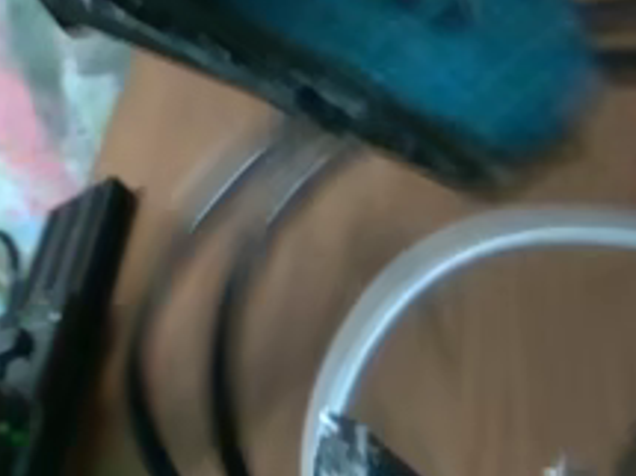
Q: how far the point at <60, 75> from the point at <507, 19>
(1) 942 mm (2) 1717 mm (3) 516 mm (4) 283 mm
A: (1)
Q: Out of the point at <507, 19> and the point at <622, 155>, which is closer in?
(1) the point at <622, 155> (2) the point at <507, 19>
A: (2)
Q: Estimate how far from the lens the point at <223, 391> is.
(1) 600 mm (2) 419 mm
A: (2)
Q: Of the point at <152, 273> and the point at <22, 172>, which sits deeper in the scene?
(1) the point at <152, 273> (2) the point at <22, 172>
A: (2)
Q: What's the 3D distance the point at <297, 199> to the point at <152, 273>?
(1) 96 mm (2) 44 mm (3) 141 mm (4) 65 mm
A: (1)
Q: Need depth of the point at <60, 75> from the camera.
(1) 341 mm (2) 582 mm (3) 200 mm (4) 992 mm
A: (4)
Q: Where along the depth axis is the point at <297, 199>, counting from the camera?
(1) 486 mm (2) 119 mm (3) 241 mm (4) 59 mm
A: (1)
